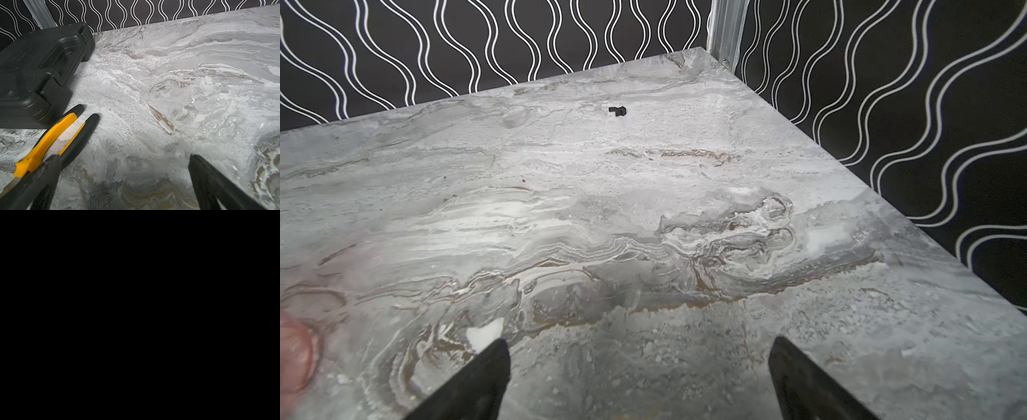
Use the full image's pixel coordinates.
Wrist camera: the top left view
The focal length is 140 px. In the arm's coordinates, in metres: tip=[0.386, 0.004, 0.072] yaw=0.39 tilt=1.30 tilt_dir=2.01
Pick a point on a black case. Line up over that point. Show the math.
Black case: at (18, 77)
Spot straight below the gripper: (137, 189)
Gap right in the picture: about -0.173 m
Gap up in the picture: about 0.133 m
Picture right, in the arm's axes = (cos(yaw), sin(yaw)) = (cos(0.39), sin(0.39)) = (0.925, 0.380)
Picture up, in the arm's axes = (-sin(yaw), cos(yaw)) = (-0.380, 0.925)
Move = gap right * picture right + gap up * picture up = -0.173 * (0.925, 0.380) + 0.133 * (-0.380, 0.925) = (-0.211, 0.057) m
Target = tip + move = (0.386, 0.004) + (-0.211, 0.057) = (0.175, 0.061) m
Distance to move = sqrt((-0.211)^2 + 0.057^2) = 0.219 m
Lined up before the move (within 0.02 m)? 0.219 >= 0.02, so no
